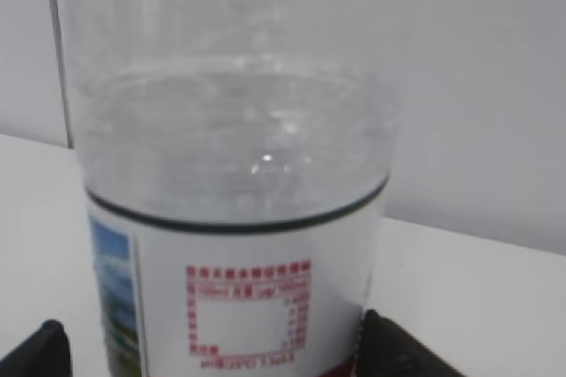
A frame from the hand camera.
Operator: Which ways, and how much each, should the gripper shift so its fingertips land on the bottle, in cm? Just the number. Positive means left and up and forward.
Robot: [0, 3, -1]
